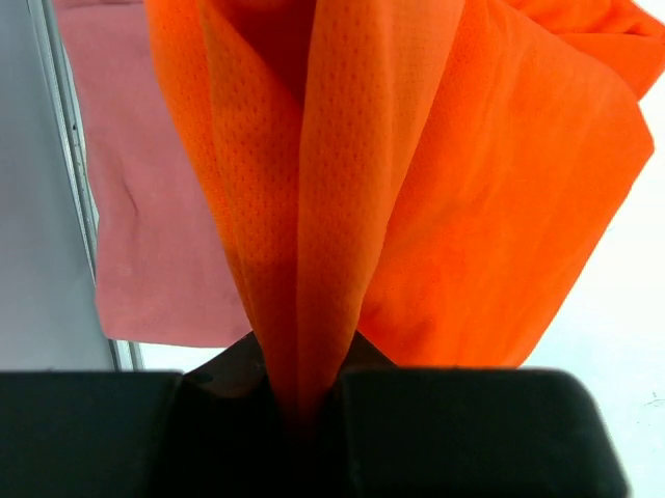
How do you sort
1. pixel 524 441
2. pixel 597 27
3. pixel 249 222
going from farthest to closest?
pixel 597 27, pixel 249 222, pixel 524 441

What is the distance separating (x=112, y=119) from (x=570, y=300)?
32.8cm

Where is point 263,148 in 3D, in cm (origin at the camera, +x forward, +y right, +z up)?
(6.8, -1.1, 1.8)

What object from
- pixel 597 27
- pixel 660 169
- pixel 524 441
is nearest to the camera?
pixel 524 441

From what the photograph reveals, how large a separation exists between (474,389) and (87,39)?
265 mm

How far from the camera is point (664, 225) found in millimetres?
277

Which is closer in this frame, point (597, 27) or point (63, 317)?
point (597, 27)

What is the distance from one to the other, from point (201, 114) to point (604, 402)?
36.9 centimetres

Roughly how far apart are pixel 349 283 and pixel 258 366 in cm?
2.6

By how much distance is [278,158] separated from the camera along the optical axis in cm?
6.9

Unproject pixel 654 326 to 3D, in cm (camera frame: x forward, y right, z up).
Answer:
(29.7, 24.1, -5.3)

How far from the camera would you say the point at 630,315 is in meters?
0.295

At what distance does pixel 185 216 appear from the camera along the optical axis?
245 millimetres

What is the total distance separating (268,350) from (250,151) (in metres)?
0.036

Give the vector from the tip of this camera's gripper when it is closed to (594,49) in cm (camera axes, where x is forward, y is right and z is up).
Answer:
(5.0, 13.8, 12.0)

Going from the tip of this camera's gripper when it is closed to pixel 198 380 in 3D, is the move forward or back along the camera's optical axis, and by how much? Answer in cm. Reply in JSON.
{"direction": "back", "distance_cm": 8.1}

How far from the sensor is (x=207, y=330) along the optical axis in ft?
0.829

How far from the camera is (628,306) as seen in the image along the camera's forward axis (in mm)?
294

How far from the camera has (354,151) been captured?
0.217 ft

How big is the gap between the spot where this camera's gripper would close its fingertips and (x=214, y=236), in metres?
0.117

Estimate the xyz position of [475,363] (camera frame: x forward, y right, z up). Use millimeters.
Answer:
(220, 80, -59)

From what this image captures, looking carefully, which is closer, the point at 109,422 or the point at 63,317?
the point at 109,422

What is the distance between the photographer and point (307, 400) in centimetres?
7.4

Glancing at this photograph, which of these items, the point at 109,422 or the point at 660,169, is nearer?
the point at 109,422

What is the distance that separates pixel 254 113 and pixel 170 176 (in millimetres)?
194

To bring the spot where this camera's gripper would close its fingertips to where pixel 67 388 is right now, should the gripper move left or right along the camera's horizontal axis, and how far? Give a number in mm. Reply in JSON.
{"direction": "left", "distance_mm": 16}

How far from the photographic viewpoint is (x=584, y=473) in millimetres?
29
